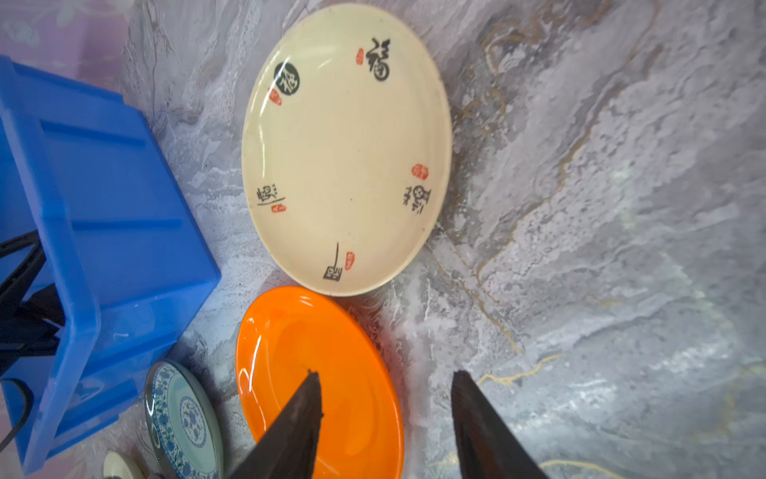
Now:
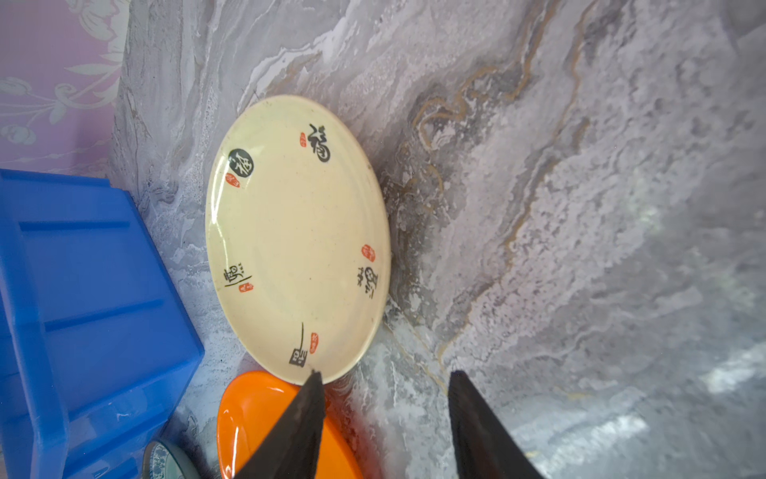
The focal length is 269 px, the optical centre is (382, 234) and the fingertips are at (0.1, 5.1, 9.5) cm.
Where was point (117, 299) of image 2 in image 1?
[137, 212]
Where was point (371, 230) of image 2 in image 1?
[428, 149]
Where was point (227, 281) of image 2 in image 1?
[260, 200]
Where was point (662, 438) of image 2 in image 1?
[680, 335]
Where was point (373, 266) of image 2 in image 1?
[424, 184]
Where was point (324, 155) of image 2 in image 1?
[381, 73]
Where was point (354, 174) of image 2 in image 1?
[417, 91]
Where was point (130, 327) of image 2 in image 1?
[150, 241]
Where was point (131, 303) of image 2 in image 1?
[151, 218]
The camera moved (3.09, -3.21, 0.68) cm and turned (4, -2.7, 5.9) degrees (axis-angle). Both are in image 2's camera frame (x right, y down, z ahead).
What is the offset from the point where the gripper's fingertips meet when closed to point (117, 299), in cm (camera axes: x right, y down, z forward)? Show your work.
Same point in image 1: (137, 212)
Lens distortion: small, but non-square pixels can throw off triangulation
Depth by eye ≈ 22.6 cm
Right of the camera ≈ -22.4 cm
Down from the camera ≈ 5.1 cm
Offset = (right, down, depth) - fingertips = (-22.4, 5.1, 22.6) - (0.1, 5.1, 9.5) = (-22.5, 0.0, 13.1) cm
If I closed now, would that point be between the fingertips? no
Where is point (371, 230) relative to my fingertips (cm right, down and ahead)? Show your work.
Same point in image 1: (428, 149)
Lens distortion: small
Without the rotation = (428, 149) rotated by (-4, 2.7, -5.9) degrees = (432, 164)
Shift in y = 164 - 230 = -66 px
Pixels from centre = 164 - 234 = -70 px
Depth = (focal length * move down - pixels from centre * move ahead) / shift = (269 * (-3.21) - (-70) * 0.68) / (-66) = (-863.49 - (-47.6)) / (-66) = -815.89 / (-66) = 12.4 cm
Right of the camera = (x - centre x) * depth / focal length = (371 - 382) * 12.4 / 269 = -0.5 cm
Down from the camera = (y - centre y) * depth / focal length = (230 - 234) * 12.4 / 269 = -0.2 cm
Offset = (right, down, depth) - fingertips = (-0.5, -0.2, 12.4) - (0.1, 5.1, 9.5) = (-0.6, -5.3, 2.9) cm
If I closed now, would that point be between the fingertips? no
